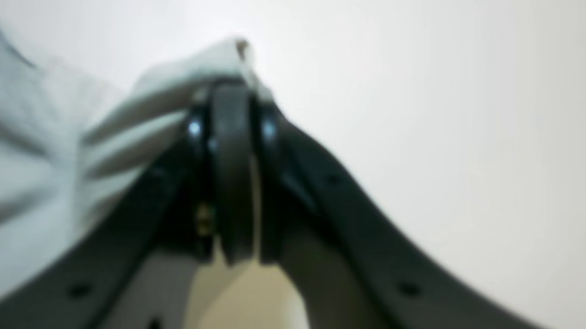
distance camera the spot at 182,48
No need to be exact. Reply in plain English.

The camera is 240 mm from the spot at 182,48.

What depth does the camera see the spot at 19,301 at? No need to be exact. Reply in plain English.

Close to 54 mm.

Estimate the camera's range to the spot at 383,35. No need to be exact. Reply in plain English.

Its depth is about 255 mm.

How far are the spot at 576,201 and the spot at 298,1 from each other? No need to be exact. Reply in plain English.

Estimated: 191 mm.

Estimate the distance from the camera to the spot at 560,184. No need to be exact. Reply in plain English.

It's 249 mm away.

